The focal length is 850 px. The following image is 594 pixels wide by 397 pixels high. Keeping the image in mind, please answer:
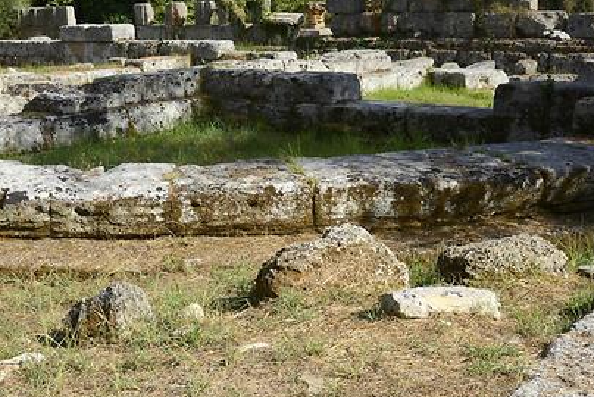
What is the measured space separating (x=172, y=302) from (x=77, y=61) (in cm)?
2022

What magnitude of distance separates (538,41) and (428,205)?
14.6 metres

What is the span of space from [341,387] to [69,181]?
359cm

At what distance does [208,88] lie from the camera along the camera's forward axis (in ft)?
38.0

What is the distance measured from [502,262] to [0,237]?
11.5 feet

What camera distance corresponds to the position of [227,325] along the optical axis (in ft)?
12.3

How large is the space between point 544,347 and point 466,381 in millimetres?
466

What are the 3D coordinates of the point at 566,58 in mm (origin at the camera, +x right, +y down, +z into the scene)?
(5635, -2923, 18349)

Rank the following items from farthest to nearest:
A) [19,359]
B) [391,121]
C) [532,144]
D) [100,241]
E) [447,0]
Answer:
[447,0], [391,121], [532,144], [100,241], [19,359]

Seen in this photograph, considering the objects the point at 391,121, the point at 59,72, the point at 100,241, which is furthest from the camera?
the point at 59,72

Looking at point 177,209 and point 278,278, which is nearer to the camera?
point 278,278

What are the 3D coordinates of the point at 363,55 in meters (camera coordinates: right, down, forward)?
(1.36, -2.93, 17.79)

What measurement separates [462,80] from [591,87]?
213 inches

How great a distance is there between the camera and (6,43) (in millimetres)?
22326

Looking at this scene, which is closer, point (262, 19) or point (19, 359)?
point (19, 359)

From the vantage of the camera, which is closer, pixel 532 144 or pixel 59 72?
pixel 532 144

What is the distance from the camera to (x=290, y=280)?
4.10 meters

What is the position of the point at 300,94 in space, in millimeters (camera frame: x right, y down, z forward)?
(38, -1266, 10586)

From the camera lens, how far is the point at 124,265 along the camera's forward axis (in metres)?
5.24

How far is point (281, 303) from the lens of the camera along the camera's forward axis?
3.94 m

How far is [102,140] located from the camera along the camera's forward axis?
994 cm

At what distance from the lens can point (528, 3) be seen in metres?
20.6

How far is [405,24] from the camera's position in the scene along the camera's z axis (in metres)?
21.8
